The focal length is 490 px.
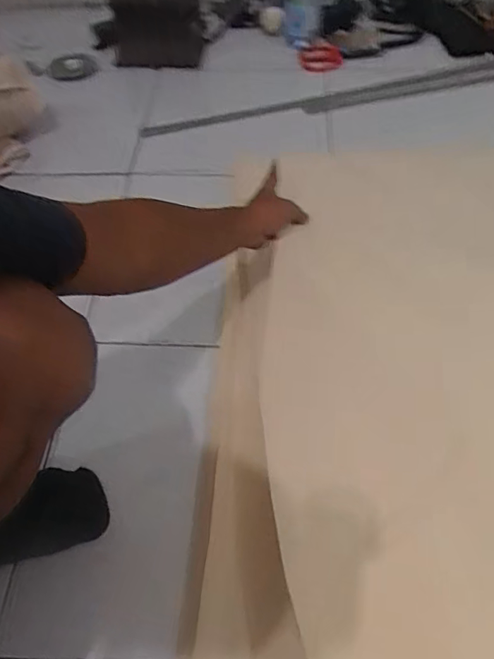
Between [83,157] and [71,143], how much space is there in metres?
0.043

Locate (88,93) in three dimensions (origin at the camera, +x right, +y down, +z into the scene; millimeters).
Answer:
(-356, -530, 1101)

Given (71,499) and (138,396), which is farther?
(138,396)

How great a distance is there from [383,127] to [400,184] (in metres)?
0.479

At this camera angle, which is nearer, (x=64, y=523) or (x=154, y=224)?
(x=154, y=224)

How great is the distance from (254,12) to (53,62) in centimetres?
51.6

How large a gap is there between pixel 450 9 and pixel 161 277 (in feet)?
3.599

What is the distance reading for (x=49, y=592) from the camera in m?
0.550

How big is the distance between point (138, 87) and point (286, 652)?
43.88 inches

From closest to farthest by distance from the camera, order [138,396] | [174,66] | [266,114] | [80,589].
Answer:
[80,589], [138,396], [266,114], [174,66]

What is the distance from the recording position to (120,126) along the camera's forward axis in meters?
1.058

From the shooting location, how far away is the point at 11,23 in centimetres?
124.4

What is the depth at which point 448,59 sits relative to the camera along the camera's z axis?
113.4 cm

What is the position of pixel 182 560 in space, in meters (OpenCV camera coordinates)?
(-0.076, 0.272, 0.578)

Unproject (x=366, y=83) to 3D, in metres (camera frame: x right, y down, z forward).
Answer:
(0.281, -0.581, 1.156)

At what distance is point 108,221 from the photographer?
18.19 inches

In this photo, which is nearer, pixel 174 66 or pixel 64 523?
pixel 64 523

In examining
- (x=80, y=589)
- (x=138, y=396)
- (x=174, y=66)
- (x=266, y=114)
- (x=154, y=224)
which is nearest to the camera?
(x=154, y=224)

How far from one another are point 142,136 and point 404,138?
56.9cm

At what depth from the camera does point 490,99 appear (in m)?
1.146

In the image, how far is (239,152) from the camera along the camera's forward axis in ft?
3.026

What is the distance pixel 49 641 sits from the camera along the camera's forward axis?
0.521 metres

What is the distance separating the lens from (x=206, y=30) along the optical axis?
47.43 inches
